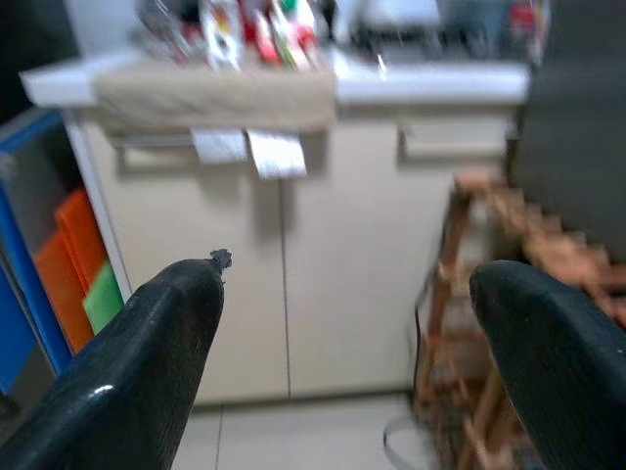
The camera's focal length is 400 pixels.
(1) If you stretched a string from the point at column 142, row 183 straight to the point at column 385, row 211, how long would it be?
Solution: 39.2 cm
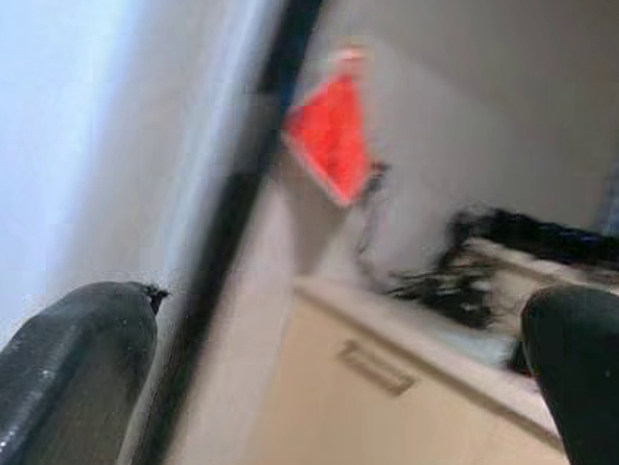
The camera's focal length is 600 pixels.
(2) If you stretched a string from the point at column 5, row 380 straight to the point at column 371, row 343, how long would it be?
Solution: 91.1 cm
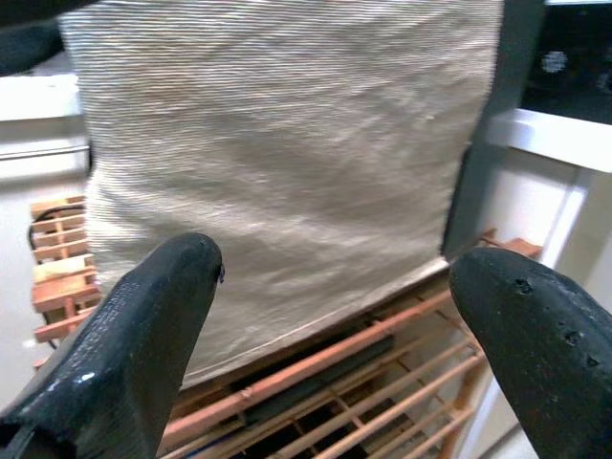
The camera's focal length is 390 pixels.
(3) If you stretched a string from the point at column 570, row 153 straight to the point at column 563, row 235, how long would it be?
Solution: 11.1 cm
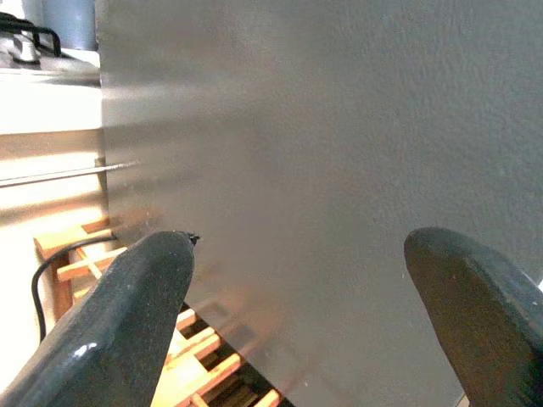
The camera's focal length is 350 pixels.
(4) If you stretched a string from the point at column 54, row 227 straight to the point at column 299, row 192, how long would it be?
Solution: 33.3 cm
